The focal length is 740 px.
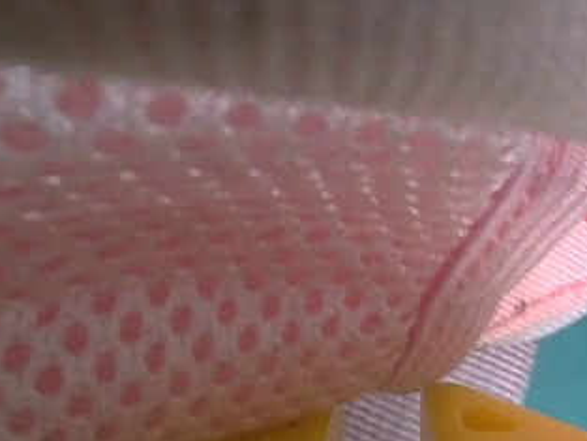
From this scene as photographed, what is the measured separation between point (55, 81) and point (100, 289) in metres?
0.019

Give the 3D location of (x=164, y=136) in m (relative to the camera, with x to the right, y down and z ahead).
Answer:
(-0.009, -0.006, 0.051)

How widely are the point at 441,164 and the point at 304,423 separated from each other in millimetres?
33

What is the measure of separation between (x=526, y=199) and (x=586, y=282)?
0.039m

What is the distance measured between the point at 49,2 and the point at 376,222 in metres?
0.033

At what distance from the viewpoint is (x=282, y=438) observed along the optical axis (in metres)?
0.077

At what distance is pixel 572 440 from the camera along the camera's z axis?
0.074 metres

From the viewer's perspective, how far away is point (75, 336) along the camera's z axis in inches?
2.29

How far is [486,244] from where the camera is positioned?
72 millimetres

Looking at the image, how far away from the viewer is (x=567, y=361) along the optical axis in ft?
0.480

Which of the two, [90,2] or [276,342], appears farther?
[276,342]

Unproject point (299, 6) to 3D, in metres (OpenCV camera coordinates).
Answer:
(0.000, -0.014, 0.046)

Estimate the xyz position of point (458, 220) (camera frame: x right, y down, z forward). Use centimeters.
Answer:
(1.6, 0.0, 7.0)

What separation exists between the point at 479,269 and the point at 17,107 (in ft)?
0.153

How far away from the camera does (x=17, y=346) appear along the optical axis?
0.056 metres

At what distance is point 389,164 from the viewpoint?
0.200 feet

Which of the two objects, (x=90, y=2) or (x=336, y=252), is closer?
(x=90, y=2)

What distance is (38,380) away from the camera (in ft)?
0.189

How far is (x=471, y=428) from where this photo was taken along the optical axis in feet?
0.255

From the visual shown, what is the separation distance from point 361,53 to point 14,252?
0.027m
